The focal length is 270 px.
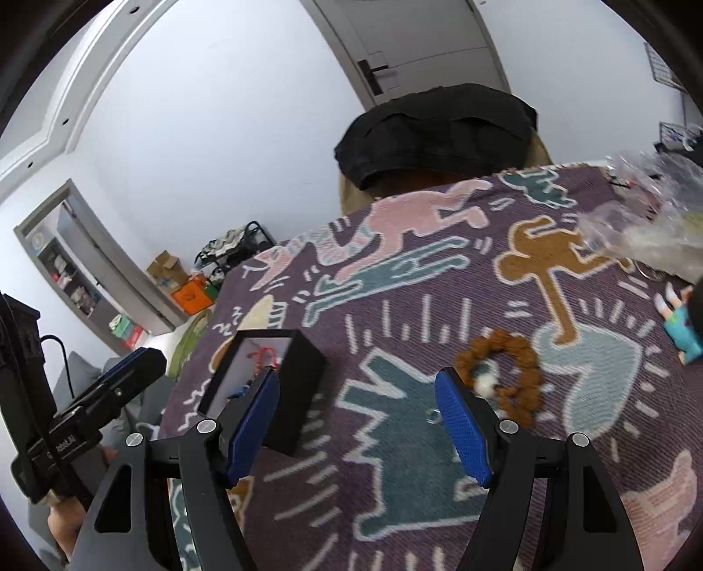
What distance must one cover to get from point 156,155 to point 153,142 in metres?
0.111

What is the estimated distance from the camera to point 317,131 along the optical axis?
54.93 inches

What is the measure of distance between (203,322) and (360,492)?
2.523m

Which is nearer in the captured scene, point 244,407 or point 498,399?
point 244,407

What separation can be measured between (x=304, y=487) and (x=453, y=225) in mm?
375

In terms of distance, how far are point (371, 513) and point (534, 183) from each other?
1.560 ft

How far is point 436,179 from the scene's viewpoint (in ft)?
1.848

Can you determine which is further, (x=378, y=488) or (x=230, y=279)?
(x=230, y=279)

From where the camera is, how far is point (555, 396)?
162 mm

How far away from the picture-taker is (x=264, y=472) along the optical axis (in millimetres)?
227

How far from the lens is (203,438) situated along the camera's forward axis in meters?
0.068

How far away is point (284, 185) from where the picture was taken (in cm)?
166.2

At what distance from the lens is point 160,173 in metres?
1.520

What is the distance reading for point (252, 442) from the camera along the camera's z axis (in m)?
0.080

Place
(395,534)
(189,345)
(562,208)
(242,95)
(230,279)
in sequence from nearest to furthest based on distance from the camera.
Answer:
(395,534) → (562,208) → (230,279) → (242,95) → (189,345)

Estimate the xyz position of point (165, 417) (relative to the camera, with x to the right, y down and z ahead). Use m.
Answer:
(-0.312, 0.189, 0.333)

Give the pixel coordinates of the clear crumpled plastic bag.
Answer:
(650,224)

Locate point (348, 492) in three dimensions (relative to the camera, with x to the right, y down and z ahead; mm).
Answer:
(-6, 158, 185)

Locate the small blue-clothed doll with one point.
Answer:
[681,325]
